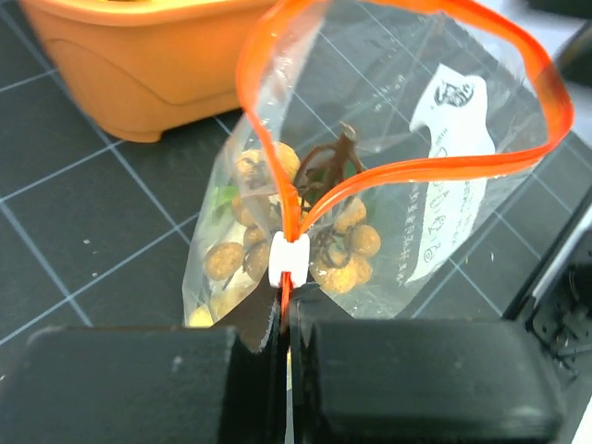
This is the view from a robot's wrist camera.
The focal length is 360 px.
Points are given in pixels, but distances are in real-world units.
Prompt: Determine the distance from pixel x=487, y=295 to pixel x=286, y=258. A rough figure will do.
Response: 37 centimeters or so.

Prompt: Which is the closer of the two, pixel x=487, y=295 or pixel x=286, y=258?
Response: It's pixel x=286, y=258.

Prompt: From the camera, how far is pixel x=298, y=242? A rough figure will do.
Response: About 10 centimeters.

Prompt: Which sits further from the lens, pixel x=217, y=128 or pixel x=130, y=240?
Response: It's pixel x=217, y=128.

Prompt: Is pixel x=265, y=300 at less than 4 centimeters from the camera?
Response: no

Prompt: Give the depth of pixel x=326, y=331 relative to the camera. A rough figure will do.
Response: Pixel x=326, y=331 sits about 3 centimeters away.

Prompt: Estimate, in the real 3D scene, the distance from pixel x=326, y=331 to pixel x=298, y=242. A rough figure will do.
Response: About 7 centimeters, straight-line.

